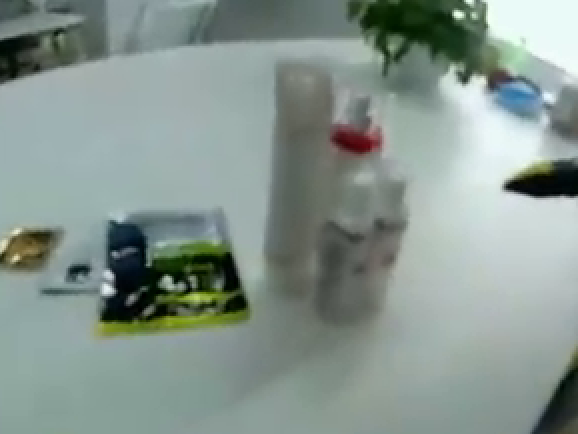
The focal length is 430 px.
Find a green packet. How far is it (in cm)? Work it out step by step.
Pixel: (169, 279)
Opposite edges: (102, 275), (235, 263)
Size in pixels = √((235 - 102)² + (275 - 263)²) = 134 px
Real size ≈ 11.9 cm
Distance from the camera = focal length · real size / size in pixels = 430 · 11.9 / 134 = 38.2 cm
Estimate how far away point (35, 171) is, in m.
0.51
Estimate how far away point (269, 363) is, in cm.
30.4
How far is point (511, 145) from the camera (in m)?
0.73
